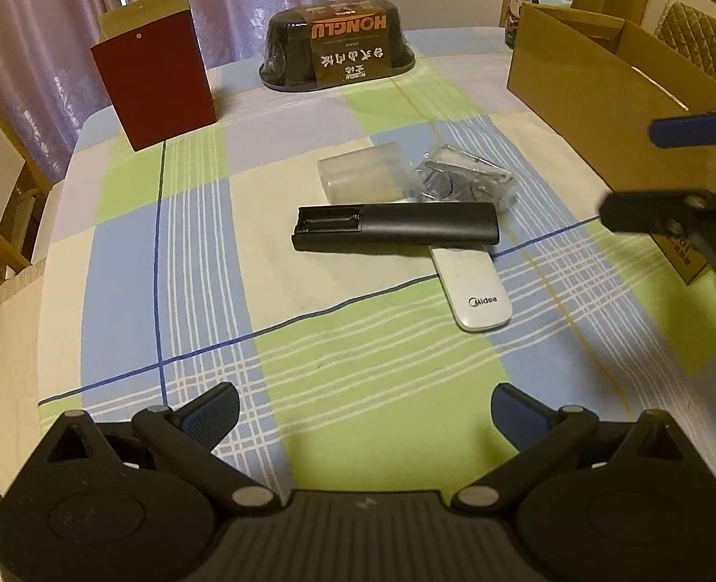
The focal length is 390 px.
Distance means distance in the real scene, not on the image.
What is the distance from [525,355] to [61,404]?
34.1cm

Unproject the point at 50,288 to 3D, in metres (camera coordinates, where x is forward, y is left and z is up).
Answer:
(0.276, 0.288, 0.003)

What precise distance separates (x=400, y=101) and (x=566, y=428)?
407 millimetres

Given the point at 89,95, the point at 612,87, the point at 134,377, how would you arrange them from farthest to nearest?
the point at 89,95, the point at 612,87, the point at 134,377

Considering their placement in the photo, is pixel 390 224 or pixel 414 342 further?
pixel 390 224

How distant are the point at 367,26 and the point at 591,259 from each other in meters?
0.357

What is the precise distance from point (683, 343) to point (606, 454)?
0.259 m

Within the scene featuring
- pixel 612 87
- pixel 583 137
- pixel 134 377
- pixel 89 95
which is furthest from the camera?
pixel 89 95

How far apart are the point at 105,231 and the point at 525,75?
0.492 meters

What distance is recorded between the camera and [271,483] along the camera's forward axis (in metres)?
0.199

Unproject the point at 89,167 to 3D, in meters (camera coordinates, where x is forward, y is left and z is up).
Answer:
(0.366, 0.325, 0.149)

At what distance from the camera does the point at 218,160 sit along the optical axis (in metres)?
0.353

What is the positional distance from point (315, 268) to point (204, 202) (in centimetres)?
13.2

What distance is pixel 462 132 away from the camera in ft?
1.204

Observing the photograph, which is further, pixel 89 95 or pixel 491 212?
pixel 89 95

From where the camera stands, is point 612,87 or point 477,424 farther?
point 612,87

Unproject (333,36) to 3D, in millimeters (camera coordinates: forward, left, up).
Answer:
(379, 30, 295)

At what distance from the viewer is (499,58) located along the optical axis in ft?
1.585

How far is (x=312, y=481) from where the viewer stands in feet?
0.657

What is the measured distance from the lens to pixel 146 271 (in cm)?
28.3

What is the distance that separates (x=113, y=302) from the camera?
26.8 cm

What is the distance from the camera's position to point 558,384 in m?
0.223

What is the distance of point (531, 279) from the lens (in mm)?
269
